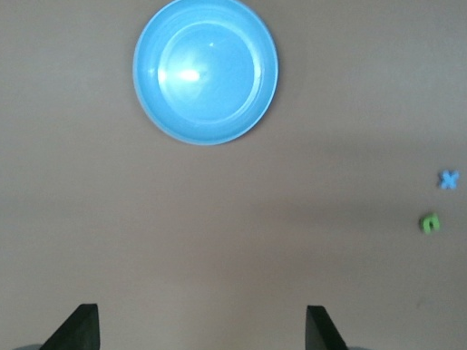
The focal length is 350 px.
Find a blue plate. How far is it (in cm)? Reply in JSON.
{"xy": [206, 62], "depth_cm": 49.6}
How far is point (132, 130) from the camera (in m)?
0.527
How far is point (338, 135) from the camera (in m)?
0.518
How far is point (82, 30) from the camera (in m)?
0.495
